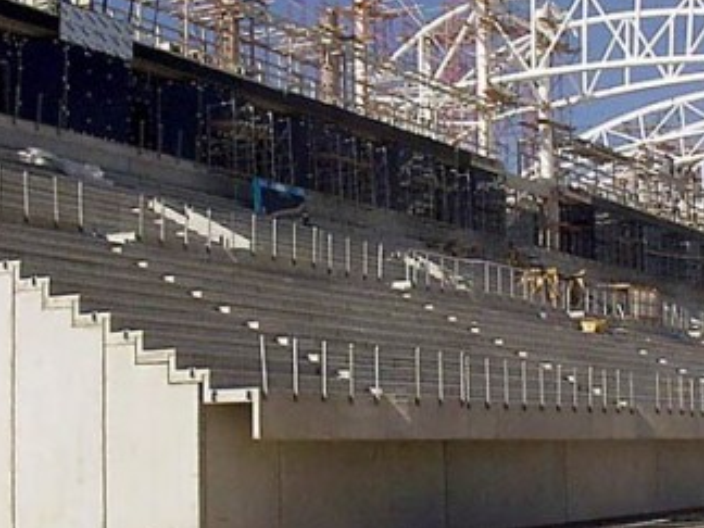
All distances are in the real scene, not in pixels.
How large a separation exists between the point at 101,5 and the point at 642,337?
19.3 metres

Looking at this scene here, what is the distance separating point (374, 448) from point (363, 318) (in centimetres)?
583

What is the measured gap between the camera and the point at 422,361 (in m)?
28.7

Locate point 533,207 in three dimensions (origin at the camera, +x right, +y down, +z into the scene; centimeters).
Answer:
(693, -216, 5745)

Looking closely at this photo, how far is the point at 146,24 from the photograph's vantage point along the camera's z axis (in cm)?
4120

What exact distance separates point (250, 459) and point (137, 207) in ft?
33.5

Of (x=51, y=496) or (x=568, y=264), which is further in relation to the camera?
(x=568, y=264)

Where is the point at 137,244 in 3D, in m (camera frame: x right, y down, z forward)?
(-4.01, -0.37, 28.65)

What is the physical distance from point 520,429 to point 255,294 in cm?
566

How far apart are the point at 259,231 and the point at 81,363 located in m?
12.4

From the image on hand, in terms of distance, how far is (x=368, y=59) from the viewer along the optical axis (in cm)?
5056

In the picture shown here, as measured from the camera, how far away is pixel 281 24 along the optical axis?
4540 centimetres

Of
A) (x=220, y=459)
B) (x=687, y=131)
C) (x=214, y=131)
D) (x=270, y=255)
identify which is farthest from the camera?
(x=687, y=131)

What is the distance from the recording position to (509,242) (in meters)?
54.3

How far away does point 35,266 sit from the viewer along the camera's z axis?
24.0m

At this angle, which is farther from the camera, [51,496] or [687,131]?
[687,131]

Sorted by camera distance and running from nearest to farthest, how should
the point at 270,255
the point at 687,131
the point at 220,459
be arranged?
the point at 220,459 < the point at 270,255 < the point at 687,131

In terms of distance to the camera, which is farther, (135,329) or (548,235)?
(548,235)

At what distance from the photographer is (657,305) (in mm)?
57806

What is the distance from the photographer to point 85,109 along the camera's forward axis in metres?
36.8

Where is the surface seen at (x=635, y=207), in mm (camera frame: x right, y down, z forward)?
(12514, -2499, 66119)

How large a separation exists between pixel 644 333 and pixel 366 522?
25.3m

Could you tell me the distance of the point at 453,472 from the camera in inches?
1104
